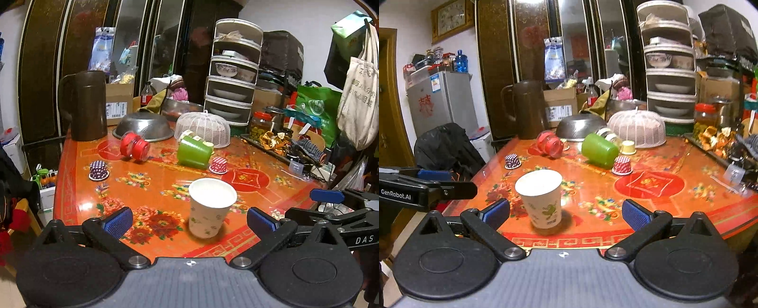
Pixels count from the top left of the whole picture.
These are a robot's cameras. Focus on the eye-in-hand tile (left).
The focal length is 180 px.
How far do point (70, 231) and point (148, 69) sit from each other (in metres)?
1.36

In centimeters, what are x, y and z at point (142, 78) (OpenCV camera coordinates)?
(-35.4, -67.8, 118.4)

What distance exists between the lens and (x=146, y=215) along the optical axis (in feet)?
1.00

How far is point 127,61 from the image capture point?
1.04 m

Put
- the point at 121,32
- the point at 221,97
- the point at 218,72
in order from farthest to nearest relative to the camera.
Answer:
the point at 121,32
the point at 221,97
the point at 218,72

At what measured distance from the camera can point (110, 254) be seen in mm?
61

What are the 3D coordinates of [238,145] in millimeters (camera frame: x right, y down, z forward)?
(201, -92, 706)

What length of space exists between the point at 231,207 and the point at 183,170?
0.17m

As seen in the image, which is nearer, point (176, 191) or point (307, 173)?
point (176, 191)

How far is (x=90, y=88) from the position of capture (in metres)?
0.50

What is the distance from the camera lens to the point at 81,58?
817 millimetres

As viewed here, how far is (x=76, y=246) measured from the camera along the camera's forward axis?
5.8 centimetres

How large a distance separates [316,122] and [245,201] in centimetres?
88.8

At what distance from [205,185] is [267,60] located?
1212 mm

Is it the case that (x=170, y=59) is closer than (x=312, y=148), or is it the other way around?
(x=312, y=148)

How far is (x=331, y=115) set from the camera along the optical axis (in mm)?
781

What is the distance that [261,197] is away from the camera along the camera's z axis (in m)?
0.40
